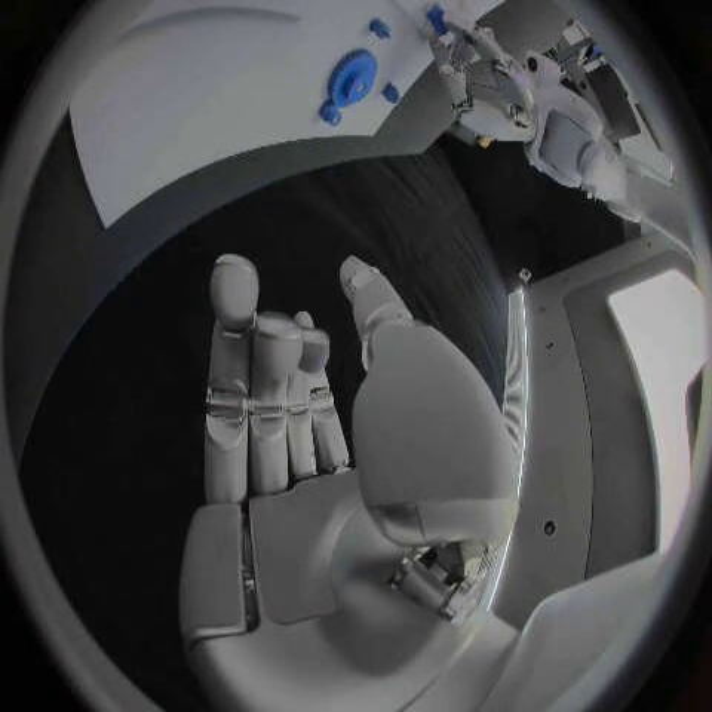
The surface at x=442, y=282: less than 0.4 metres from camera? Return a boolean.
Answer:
False
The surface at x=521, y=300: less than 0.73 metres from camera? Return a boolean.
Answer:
False
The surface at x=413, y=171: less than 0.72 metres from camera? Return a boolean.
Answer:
False
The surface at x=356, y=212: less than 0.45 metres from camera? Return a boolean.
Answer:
False
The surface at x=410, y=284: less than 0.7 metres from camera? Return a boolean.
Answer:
False
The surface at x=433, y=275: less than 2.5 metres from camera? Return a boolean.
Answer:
True
